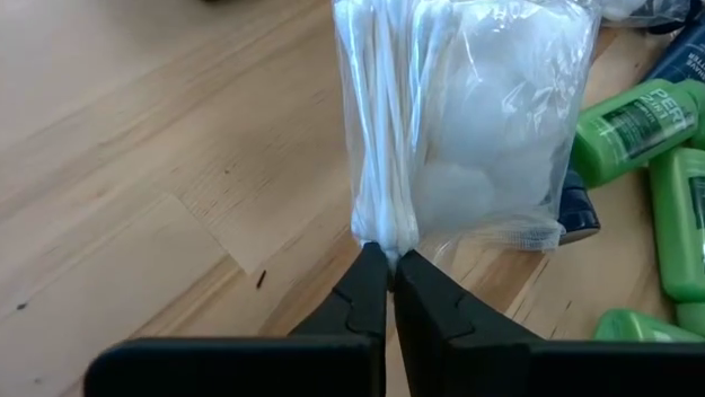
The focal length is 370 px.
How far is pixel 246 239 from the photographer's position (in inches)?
5.48

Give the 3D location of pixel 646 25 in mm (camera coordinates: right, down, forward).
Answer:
(201, -118, 249)

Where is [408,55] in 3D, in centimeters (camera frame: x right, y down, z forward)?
(1.5, -3.8, 9.8)

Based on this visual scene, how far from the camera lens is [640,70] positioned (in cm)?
24.8

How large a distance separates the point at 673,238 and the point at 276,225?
196 millimetres

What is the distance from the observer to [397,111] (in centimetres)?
10.0

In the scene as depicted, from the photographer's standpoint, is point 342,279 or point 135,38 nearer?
point 342,279

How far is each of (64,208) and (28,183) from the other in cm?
1.4

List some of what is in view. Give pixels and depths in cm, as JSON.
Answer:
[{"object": "wooden table", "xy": [123, 143], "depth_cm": 13.6}]

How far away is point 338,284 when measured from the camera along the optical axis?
7.8 cm

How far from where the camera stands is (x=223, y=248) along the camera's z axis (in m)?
0.14

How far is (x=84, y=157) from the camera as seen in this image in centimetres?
13.0

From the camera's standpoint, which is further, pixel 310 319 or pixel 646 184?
pixel 646 184

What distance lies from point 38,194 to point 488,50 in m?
0.15

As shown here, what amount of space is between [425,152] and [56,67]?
0.14 meters

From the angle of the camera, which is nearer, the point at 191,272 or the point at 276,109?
the point at 191,272

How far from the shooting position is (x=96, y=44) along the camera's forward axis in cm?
14.3

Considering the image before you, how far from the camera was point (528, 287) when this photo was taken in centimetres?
17.4
